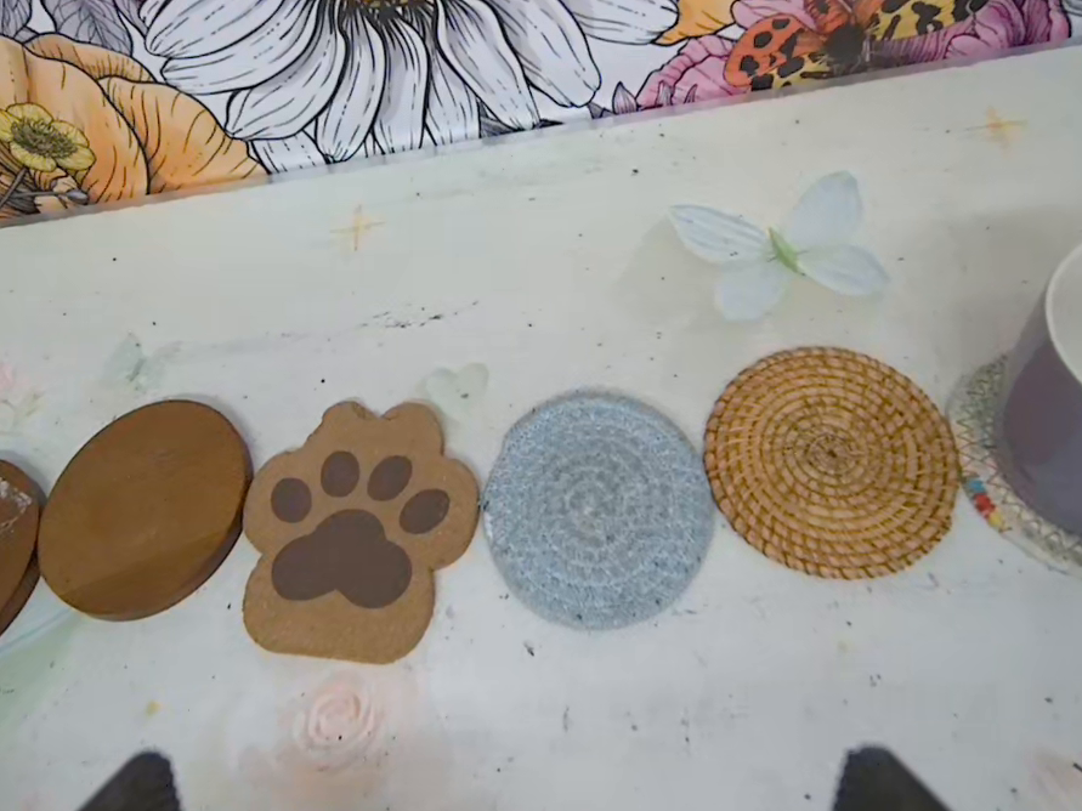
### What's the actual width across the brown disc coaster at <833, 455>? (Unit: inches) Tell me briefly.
Close to 4.2 inches.

